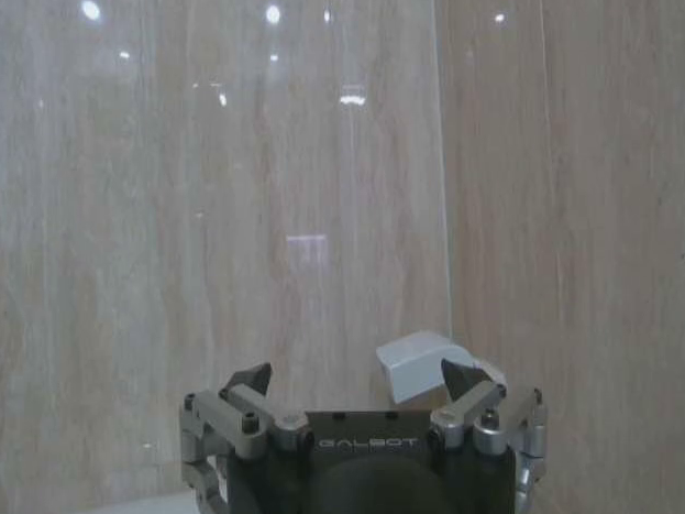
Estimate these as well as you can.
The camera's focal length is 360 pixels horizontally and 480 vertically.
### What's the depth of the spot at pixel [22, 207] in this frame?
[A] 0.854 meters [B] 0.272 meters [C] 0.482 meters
C

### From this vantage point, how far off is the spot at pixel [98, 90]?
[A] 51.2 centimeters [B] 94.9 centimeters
A

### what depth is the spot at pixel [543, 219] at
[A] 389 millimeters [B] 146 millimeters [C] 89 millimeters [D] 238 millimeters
A

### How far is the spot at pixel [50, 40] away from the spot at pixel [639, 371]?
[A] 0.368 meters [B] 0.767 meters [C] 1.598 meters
B

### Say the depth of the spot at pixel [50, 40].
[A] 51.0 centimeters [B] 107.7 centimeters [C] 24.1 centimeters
A

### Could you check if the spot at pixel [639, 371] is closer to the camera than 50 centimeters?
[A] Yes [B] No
A

